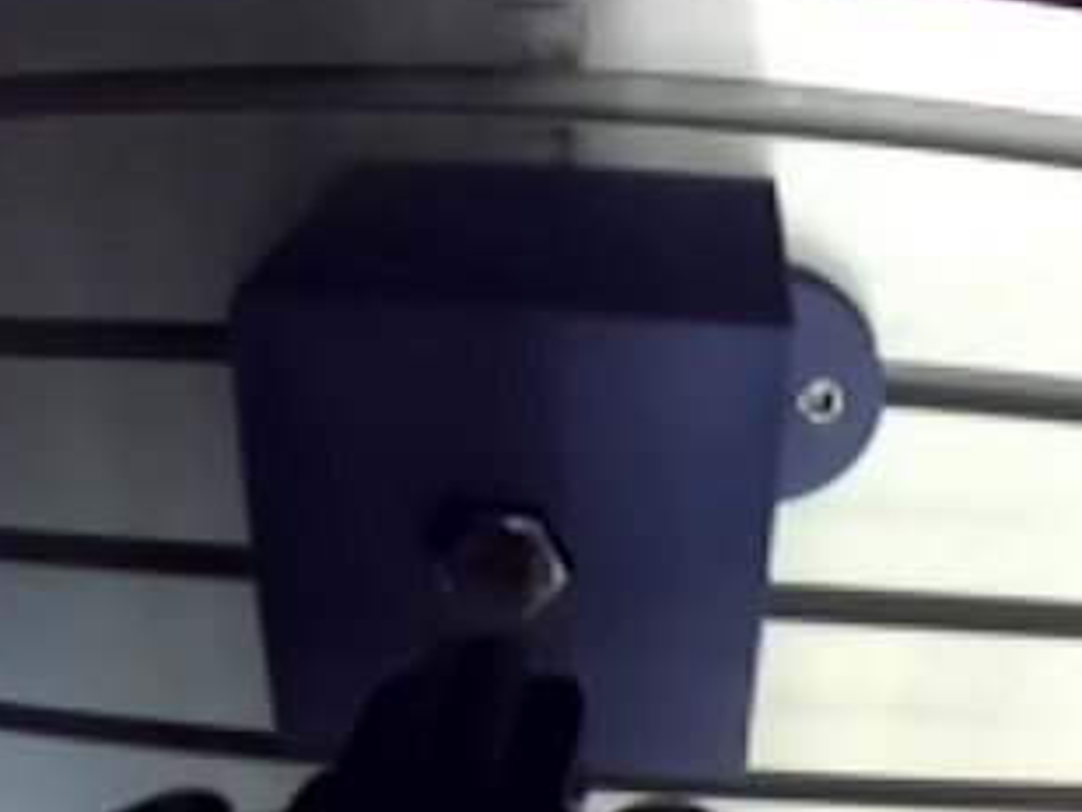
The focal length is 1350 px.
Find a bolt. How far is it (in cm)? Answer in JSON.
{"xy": [505, 568], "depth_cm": 18.0}
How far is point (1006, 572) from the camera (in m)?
0.268
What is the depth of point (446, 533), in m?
0.180
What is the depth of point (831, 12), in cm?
21.0
